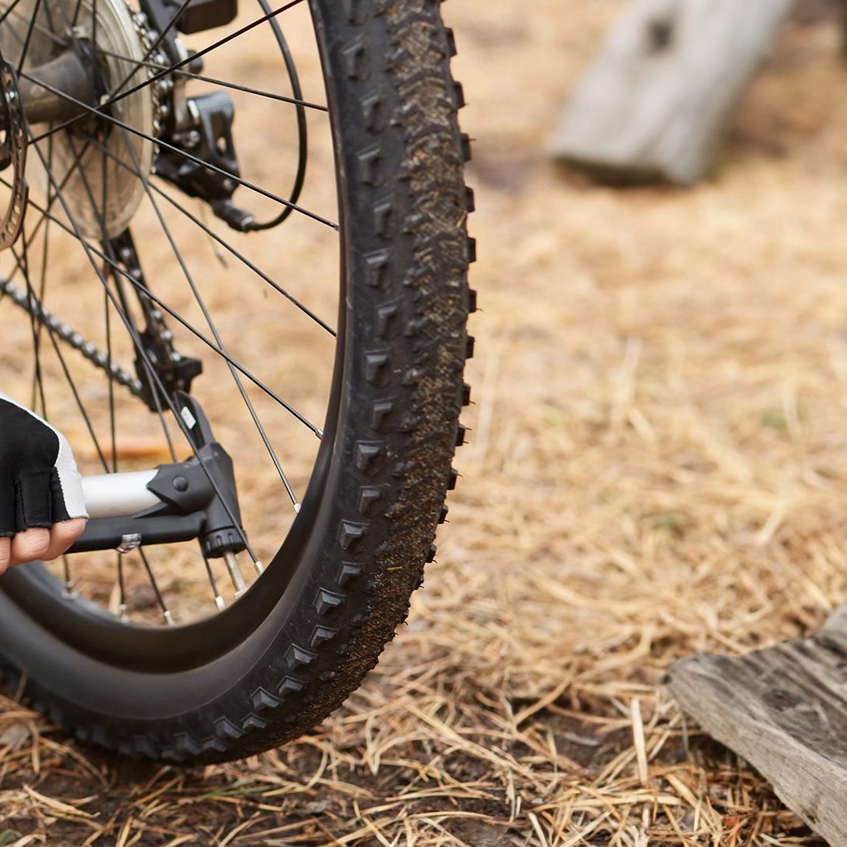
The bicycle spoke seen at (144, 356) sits 1185 mm from the camera.
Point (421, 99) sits 937 mm from the camera.
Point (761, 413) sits 1745 mm from the camera.
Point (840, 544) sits 1465 mm from the camera.
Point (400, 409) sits 967 mm from the camera.
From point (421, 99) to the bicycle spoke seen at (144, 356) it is 298 mm.
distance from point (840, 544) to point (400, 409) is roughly 626 mm
